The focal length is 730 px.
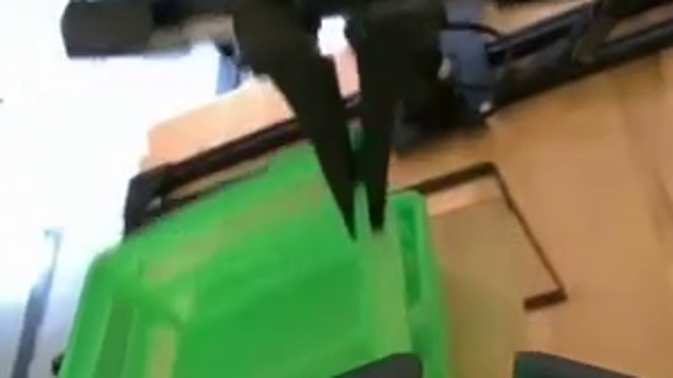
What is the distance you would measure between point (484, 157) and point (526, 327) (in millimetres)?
196

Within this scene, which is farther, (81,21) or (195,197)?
(195,197)

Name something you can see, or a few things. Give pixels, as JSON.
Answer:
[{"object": "green basket", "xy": [238, 307]}]

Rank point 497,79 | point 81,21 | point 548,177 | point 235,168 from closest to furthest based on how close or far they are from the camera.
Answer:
point 81,21, point 548,177, point 497,79, point 235,168

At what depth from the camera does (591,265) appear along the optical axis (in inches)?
22.41

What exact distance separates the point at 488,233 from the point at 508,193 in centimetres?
4.6

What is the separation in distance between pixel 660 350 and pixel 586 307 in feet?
0.221

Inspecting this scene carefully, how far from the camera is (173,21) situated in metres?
0.274

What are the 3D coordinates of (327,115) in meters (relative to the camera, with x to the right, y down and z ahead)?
(-0.003, -0.027, 0.275)

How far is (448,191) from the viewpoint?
696 mm

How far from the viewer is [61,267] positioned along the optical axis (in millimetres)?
2645

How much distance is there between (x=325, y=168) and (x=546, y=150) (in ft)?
1.406

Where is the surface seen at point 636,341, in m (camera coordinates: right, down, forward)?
(0.223, 0.112, 0.511)

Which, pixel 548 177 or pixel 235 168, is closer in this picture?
pixel 548 177

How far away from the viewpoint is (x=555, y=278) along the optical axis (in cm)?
57.9

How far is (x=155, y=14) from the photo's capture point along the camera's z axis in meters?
0.273

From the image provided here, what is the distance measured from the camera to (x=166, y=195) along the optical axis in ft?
3.027

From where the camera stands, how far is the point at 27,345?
246.3cm
